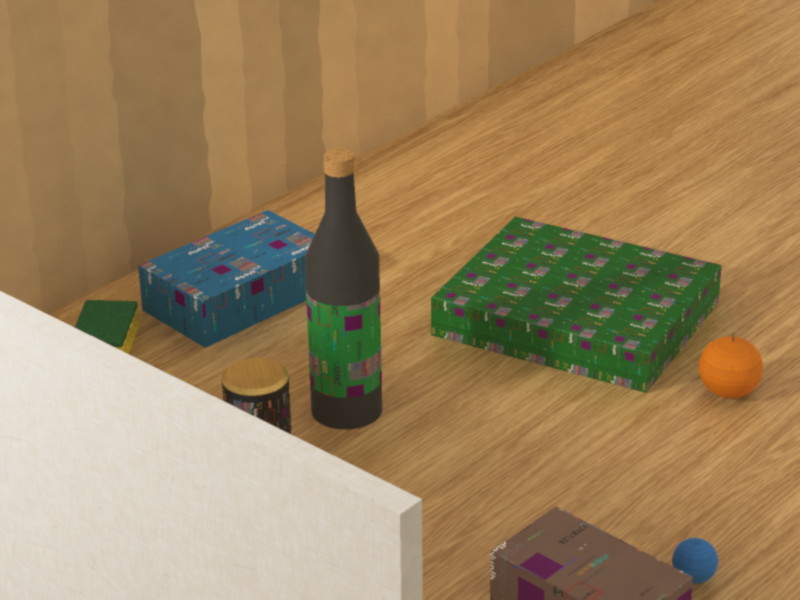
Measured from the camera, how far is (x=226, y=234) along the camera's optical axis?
7.727 feet

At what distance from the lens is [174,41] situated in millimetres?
2333

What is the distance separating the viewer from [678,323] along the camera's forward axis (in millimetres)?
2204

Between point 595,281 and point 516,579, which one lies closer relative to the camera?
point 516,579

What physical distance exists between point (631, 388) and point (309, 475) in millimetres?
986

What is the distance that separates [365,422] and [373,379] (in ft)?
0.163

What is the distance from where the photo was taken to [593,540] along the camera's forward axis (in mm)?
1840

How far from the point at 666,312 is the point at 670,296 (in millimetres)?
36

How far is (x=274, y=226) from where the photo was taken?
93.34 inches

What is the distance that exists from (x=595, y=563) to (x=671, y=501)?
207 mm

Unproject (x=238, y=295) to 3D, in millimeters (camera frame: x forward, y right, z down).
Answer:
(2258, -181, -5)

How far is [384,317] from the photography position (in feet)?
7.565

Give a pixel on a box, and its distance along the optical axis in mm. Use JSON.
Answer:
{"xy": [228, 278], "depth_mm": 2265}

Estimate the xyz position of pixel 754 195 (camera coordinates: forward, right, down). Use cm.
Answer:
(255.6, 45.0, -13.3)

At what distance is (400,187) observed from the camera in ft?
8.490

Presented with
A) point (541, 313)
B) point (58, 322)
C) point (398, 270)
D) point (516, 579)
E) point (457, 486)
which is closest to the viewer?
point (58, 322)

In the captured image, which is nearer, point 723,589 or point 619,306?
point 723,589

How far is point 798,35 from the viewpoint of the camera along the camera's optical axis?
300.0 centimetres
